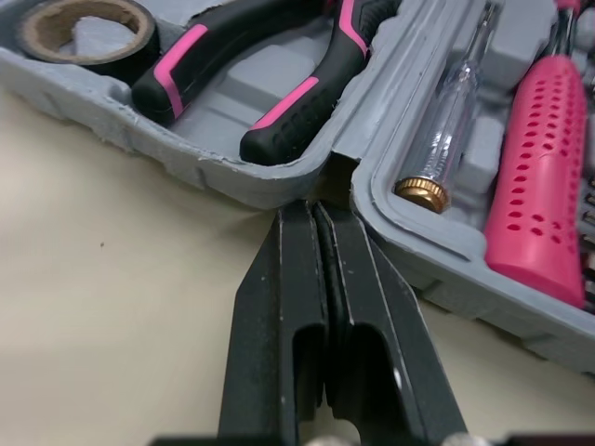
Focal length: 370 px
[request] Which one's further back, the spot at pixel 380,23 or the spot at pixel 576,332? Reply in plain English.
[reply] In terms of distance to the camera, between the spot at pixel 380,23 and the spot at pixel 576,332 the larger belongs to the spot at pixel 380,23.
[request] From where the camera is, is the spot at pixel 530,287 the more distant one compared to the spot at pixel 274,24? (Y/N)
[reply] N
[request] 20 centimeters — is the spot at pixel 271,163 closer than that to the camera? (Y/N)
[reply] Y
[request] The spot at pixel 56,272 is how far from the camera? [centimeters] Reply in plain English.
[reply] In camera coordinates, the spot at pixel 56,272 has a depth of 9 centimeters.
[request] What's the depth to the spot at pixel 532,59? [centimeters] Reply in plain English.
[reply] In camera coordinates, the spot at pixel 532,59 has a depth of 13 centimeters.
